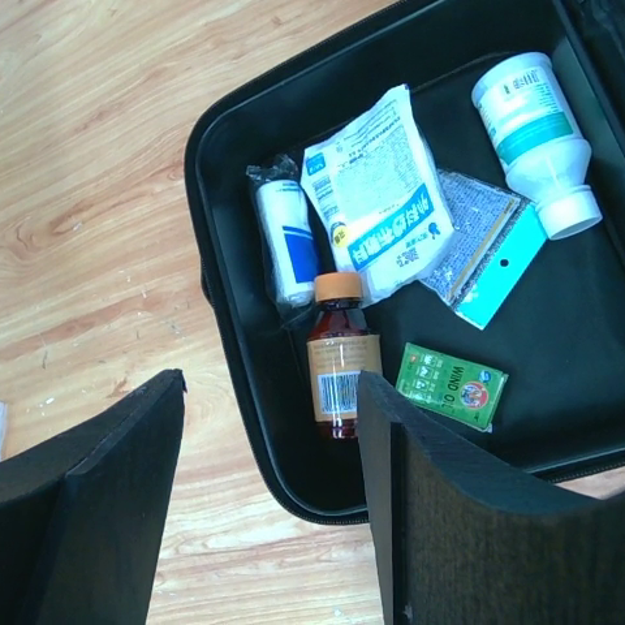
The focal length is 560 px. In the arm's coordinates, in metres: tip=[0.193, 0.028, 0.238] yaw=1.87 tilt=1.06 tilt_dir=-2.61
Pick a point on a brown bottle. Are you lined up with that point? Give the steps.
Brown bottle: at (341, 358)
Spot straight below the gripper: (418, 390)
Gap right in the image: about -0.034 m
Gap up in the image: about 0.018 m
Image right, in the arm's axes = (cos(yaw), sin(yaw)) = (cos(1.87), sin(1.87)) = (-0.295, 0.956)
Image up, in the arm's axes = (-sin(yaw), cos(yaw)) = (-0.956, -0.295)
Move = gap right * image right + gap up * image up = -0.034 * (-0.295, 0.956) + 0.018 * (-0.956, -0.295) = (-0.007, -0.038) m
New position = tip + move = (0.193, 0.028) + (-0.007, -0.038) = (0.186, -0.010) m
Length of the move = sqrt((-0.007)^2 + (-0.038)^2) = 0.039 m
Lined up (within 0.02 m)? 0.039 >= 0.02, so no
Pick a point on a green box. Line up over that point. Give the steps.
Green box: at (451, 384)
Spot straight below the gripper: (418, 390)
Gap right in the image: about 0.024 m
Gap up in the image: about 0.003 m
Image right, in the arm's axes = (cos(yaw), sin(yaw)) = (cos(1.87), sin(1.87)) = (-0.295, 0.956)
Image up, in the arm's axes = (-sin(yaw), cos(yaw)) = (-0.956, -0.295)
Move = gap right * image right + gap up * image up = 0.024 * (-0.295, 0.956) + 0.003 * (-0.956, -0.295) = (-0.010, 0.022) m
New position = tip + move = (0.193, 0.028) + (-0.010, 0.022) = (0.183, 0.050) m
Length of the move = sqrt((-0.010)^2 + 0.022^2) = 0.024 m
Lined up before the move (within 0.02 m)? 0.024 >= 0.02, so no
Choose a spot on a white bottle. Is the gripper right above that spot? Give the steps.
White bottle: at (538, 137)
Spot straight below the gripper: (418, 390)
Gap right in the image: about 0.077 m
Gap up in the image: about 0.133 m
Image right, in the arm's axes = (cos(yaw), sin(yaw)) = (cos(1.87), sin(1.87)) = (-0.295, 0.956)
Image up, in the arm's axes = (-sin(yaw), cos(yaw)) = (-0.956, -0.295)
Move = gap right * image right + gap up * image up = 0.077 * (-0.295, 0.956) + 0.133 * (-0.956, -0.295) = (-0.150, 0.034) m
New position = tip + move = (0.193, 0.028) + (-0.150, 0.034) = (0.043, 0.062) m
Length of the move = sqrt((-0.150)^2 + 0.034^2) = 0.154 m
Lined up (within 0.02 m)? 0.154 >= 0.02, so no
